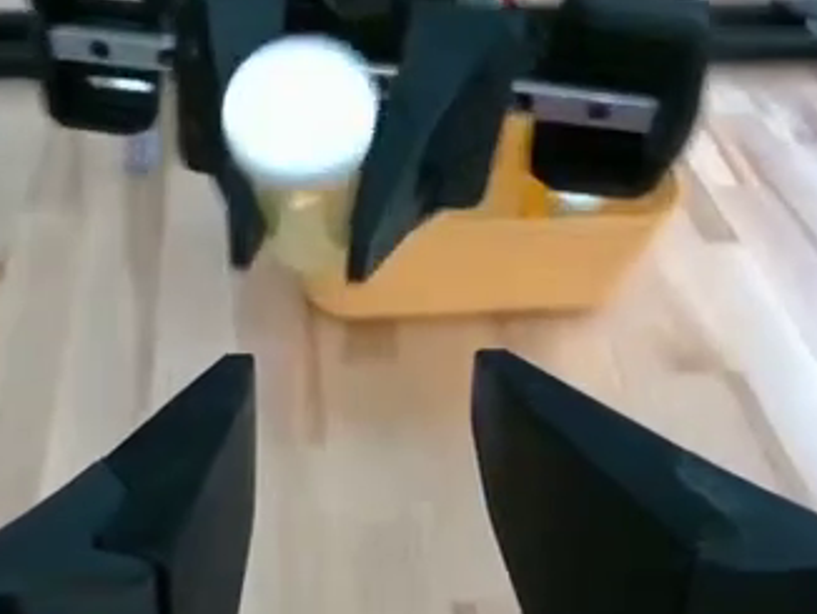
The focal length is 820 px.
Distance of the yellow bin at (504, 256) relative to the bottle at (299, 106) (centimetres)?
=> 28.3 cm
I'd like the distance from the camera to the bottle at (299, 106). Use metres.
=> 0.133 m
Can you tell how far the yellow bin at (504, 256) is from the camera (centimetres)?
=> 39.7 cm
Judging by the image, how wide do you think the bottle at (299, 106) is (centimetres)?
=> 2.3 cm
